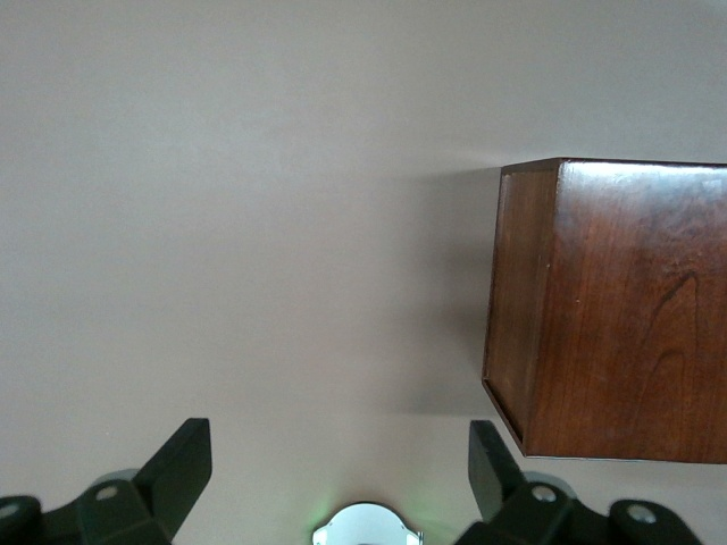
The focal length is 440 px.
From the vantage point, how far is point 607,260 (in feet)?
1.541

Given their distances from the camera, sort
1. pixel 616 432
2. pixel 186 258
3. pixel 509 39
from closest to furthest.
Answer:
1. pixel 616 432
2. pixel 509 39
3. pixel 186 258

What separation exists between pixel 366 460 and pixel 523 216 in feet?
1.580

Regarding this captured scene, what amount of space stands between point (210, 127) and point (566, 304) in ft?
1.785

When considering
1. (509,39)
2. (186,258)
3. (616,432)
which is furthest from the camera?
(186,258)

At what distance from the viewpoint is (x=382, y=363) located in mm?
720

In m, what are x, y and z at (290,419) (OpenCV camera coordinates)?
(-0.130, 0.240, 0.741)

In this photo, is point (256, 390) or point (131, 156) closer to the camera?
point (131, 156)

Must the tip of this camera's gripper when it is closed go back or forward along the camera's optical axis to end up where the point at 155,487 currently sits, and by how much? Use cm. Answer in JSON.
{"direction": "back", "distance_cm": 5.0}

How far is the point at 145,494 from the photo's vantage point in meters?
0.112

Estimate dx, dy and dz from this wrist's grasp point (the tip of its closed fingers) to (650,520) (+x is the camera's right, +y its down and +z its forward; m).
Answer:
(0.071, -0.010, -0.070)

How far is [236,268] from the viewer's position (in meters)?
0.692

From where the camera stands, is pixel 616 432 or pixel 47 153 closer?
pixel 616 432

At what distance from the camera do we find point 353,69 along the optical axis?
63.4 cm

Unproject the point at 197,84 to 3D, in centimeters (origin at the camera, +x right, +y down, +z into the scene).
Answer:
(-24.9, -28.2, 64.0)

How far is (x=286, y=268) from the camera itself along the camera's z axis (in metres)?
0.691

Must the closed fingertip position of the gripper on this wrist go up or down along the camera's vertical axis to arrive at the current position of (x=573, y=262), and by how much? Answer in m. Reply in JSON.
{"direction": "up", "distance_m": 0.078}

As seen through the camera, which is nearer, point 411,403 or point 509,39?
point 509,39

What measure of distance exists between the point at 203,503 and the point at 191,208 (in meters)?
0.517

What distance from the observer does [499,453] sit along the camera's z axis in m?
0.124

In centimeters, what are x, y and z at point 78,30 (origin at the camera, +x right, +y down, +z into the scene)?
(-41.4, -35.6, 62.8)

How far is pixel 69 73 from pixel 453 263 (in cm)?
63.6

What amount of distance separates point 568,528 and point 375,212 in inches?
23.54

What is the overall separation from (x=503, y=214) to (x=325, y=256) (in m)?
0.276

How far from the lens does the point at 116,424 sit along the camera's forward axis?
2.446 feet

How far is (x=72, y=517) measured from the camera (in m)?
0.103

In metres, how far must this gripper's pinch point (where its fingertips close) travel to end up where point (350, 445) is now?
0.627
